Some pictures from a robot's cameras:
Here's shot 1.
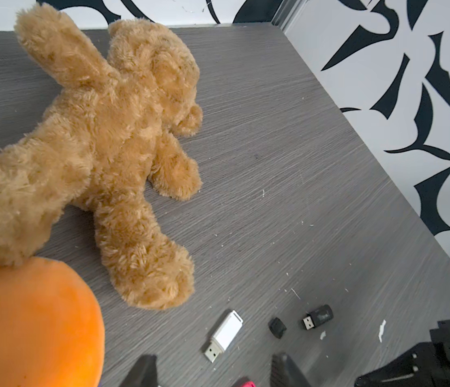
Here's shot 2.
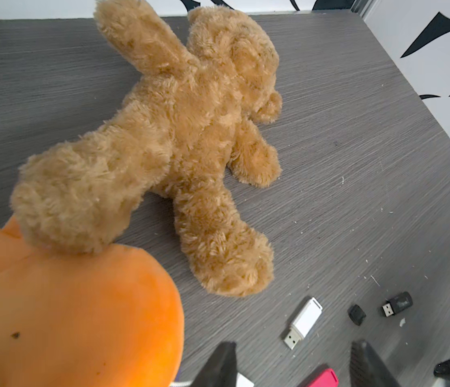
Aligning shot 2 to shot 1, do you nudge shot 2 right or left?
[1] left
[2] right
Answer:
1
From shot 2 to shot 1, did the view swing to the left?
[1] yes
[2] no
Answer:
2
